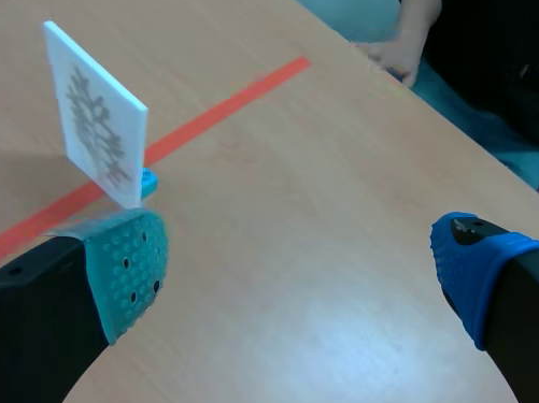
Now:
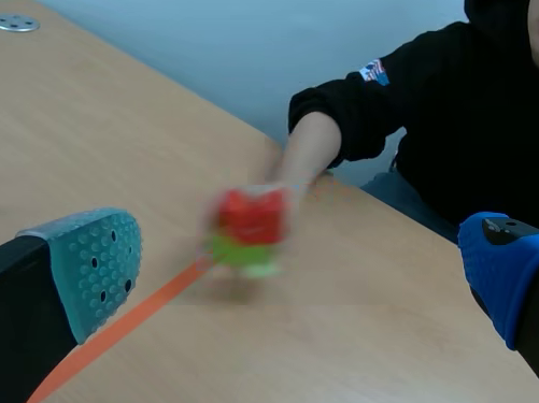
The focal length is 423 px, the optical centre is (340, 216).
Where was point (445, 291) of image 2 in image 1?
[454, 184]
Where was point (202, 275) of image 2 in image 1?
[201, 135]
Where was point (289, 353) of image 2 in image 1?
[289, 225]
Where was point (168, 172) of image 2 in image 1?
[165, 14]
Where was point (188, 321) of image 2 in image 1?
[185, 181]
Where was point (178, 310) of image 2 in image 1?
[174, 168]
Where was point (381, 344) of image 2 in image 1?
[383, 228]
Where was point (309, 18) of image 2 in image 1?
out of view
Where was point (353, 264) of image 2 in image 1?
[362, 144]
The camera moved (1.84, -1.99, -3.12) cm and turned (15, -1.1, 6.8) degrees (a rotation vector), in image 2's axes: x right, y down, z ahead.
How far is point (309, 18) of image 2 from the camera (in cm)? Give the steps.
Match in image 1: out of view, so can't triangulate
Depth by eye ≈ 101.4 cm
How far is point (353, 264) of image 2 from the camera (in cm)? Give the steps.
Match in image 1: (362, 144)
Lens distortion: small
With the camera's turn undone = (362, 144) rotated by (-15, 1.1, -6.8) degrees = (368, 253)
Disparity in x = 368 − 353 = 15 px
Pixels from centre = 368 − 340 = 28 px
Depth = (focal length × move right − pixels from centre × move ahead) / disparity = (423 × 1.84 − 28 × (-3.12)) / 15 = (778.32 − (-87.36)) / 15 = 865.68 / 15 = 57.7 cm
